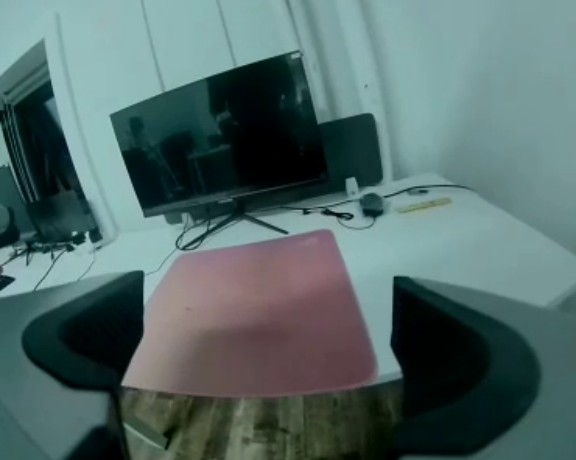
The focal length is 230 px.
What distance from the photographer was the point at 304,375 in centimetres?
32.1

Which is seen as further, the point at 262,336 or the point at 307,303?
the point at 307,303

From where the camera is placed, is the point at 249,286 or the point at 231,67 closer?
the point at 249,286

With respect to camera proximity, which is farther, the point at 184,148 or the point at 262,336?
the point at 184,148

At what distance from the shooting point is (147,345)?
1.310 ft

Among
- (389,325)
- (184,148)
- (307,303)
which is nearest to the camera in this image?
(389,325)

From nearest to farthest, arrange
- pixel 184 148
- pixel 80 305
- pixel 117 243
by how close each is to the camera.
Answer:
1. pixel 80 305
2. pixel 184 148
3. pixel 117 243

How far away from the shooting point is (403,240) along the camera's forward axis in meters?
0.52

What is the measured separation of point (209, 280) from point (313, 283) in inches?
9.65

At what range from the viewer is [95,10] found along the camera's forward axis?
0.52 m

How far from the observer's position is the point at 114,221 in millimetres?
992

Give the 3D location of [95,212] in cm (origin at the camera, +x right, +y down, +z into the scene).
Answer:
(-92.6, -3.8, 94.5)

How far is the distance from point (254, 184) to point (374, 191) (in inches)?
15.49

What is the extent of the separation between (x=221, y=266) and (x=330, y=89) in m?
0.67

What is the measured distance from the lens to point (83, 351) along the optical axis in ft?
0.21

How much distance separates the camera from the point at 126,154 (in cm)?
62.8

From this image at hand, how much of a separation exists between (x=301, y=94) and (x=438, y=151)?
1.960 ft

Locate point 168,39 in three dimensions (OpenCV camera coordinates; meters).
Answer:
(-0.450, -0.700, 0.629)

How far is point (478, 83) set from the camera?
0.47m

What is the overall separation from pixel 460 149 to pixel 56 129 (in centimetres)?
208.4

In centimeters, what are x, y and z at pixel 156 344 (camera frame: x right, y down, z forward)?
(-23.4, 22.4, 40.1)

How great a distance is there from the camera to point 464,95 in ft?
1.79

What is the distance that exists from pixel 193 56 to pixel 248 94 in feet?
1.27
